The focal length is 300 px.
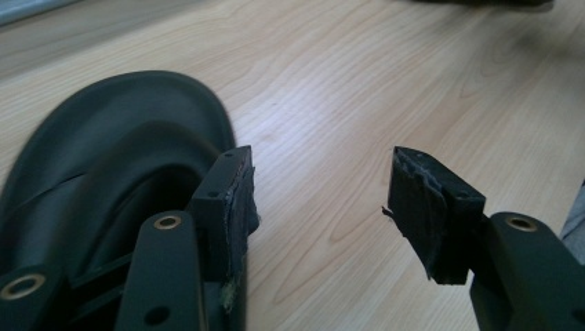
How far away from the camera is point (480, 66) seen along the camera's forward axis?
294 mm

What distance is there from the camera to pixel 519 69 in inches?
12.15

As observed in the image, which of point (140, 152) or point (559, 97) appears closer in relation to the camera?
point (140, 152)

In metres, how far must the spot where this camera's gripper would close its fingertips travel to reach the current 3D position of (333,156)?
0.102

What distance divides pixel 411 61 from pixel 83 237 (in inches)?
10.87

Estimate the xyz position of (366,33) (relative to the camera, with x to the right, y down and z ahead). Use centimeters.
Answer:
(6.7, -12.0, 27.2)

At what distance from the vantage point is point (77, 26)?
0.665ft

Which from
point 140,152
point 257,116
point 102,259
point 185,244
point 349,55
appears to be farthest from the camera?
point 349,55

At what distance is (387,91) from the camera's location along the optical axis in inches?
9.82

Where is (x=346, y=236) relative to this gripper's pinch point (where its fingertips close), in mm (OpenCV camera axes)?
(25, 43, 79)

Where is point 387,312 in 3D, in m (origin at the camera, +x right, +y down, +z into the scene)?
(0.056, 0.088, 0.178)

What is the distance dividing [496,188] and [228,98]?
21.9 centimetres

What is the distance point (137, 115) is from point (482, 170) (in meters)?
0.258

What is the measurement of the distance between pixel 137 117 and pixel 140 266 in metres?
0.149

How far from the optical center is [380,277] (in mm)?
185

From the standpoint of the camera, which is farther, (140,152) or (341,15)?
(341,15)

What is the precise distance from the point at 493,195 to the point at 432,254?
19.8 cm

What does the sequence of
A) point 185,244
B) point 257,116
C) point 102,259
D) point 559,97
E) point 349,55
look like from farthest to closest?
point 559,97 > point 349,55 > point 257,116 > point 102,259 > point 185,244

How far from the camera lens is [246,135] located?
20.1cm

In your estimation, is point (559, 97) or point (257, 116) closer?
point (257, 116)

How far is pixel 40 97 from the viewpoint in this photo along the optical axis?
17.8 cm

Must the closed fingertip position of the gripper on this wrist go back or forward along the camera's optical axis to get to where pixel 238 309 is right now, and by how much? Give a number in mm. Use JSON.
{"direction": "forward", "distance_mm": 41}

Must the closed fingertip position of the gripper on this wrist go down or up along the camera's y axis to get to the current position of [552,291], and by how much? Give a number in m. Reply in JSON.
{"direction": "down", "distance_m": 0.019}

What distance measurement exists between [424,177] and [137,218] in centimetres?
13.5

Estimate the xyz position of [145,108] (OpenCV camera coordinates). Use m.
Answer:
(-0.091, -0.036, 0.185)

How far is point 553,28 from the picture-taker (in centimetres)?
35.8

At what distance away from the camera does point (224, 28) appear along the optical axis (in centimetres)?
23.4
